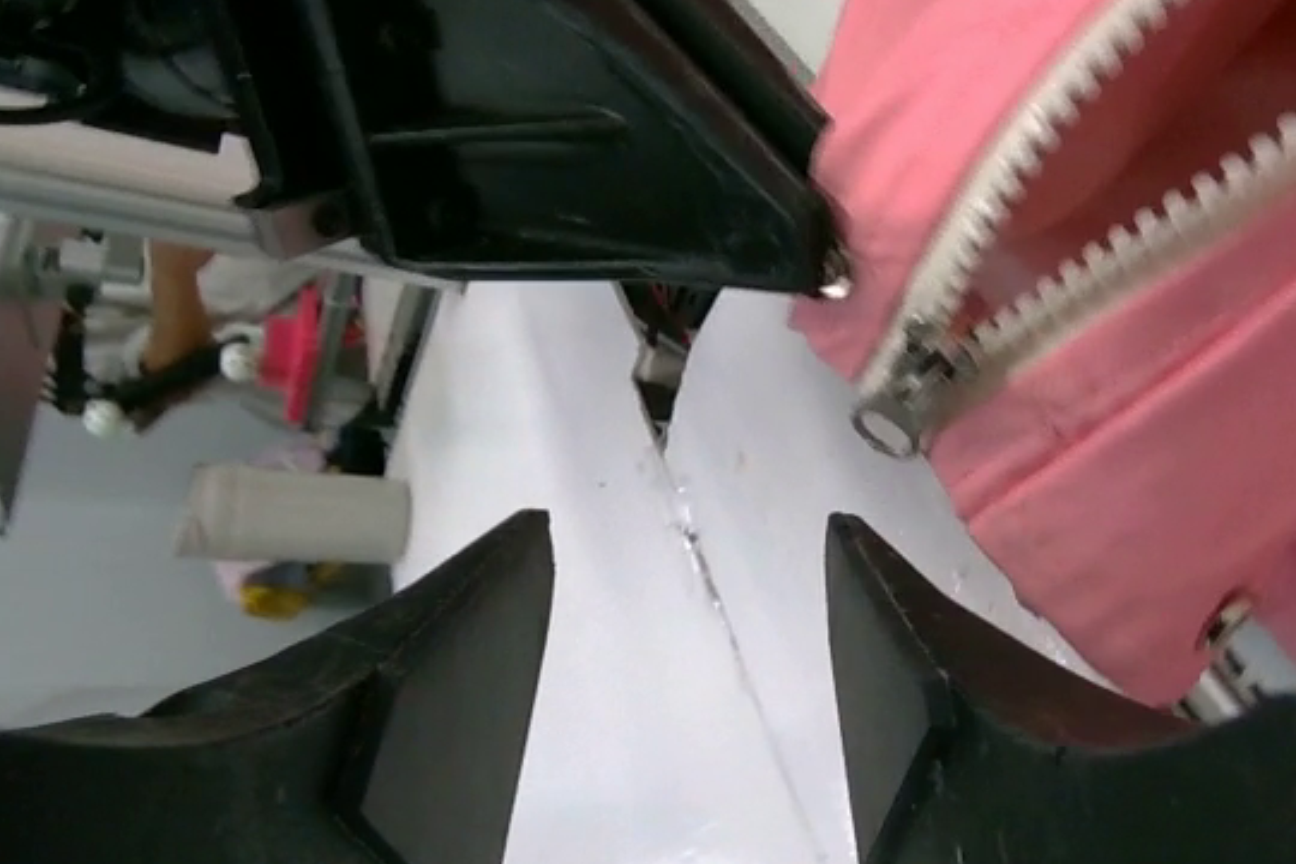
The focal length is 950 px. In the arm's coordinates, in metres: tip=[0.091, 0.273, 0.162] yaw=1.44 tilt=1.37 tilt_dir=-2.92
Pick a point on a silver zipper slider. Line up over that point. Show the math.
Silver zipper slider: at (896, 421)
Where the gripper would land: (1235, 585)
Gap right in the picture ≈ 0.032 m (measured in the arm's xy plane; from this camera angle, the point appears left of the landing spot)
Gap up in the picture ≈ 0.012 m
Picture right, in the arm's axes = (cos(yaw), sin(yaw)) = (cos(1.44), sin(1.44)) = (0.130, 0.991)
Picture up, in the arm's axes = (-sin(yaw), cos(yaw)) = (-0.991, 0.130)
Move = gap right × picture right + gap up × picture up = 0.032 × (0.130, 0.991) + 0.012 × (-0.991, 0.130) = (-0.008, 0.033) m
Goal = tip + move = (0.091, 0.273) + (-0.008, 0.033) = (0.083, 0.306) m
Length of the move = √((-0.008)² + 0.033²) = 0.034 m
Lined up before the move (within 0.02 m)? 0.034 ≥ 0.02, so no
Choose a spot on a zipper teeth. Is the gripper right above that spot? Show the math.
Zipper teeth: at (1002, 190)
Where the gripper would land: (1235, 585)
Gap right in the picture ≈ 0.061 m (measured in the arm's xy plane; from this camera angle, the point appears left of the landing spot)
Gap up in the picture ≈ 0.033 m
Picture right, in the arm's axes = (cos(yaw), sin(yaw)) = (cos(1.44), sin(1.44)) = (0.130, 0.991)
Picture up, in the arm's axes = (-sin(yaw), cos(yaw)) = (-0.991, 0.130)
Move = gap right × picture right + gap up × picture up = 0.061 × (0.130, 0.991) + 0.033 × (-0.991, 0.130) = (-0.025, 0.065) m
Goal = tip + move = (0.091, 0.273) + (-0.025, 0.065) = (0.066, 0.338) m
Length of the move = √((-0.025)² + 0.065²) = 0.070 m
Lined up (within 0.02 m)? 0.070 ≥ 0.02, so no
